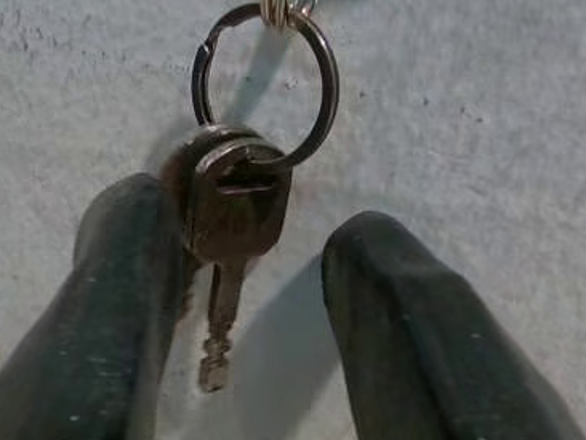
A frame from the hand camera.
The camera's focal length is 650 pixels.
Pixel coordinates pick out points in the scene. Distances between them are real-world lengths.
From the spot at pixel (322, 263) to the spot at pixel (388, 130) it is 1 inch.
From the lens, the spot at pixel (322, 263) is about 4 inches away.
The spot at pixel (407, 263) is at a depth of 4 inches.
The distance from the camera to the spot at pixel (388, 130) comes out to 4 inches.
The spot at pixel (303, 120) appears at a camera distance of 4 inches.
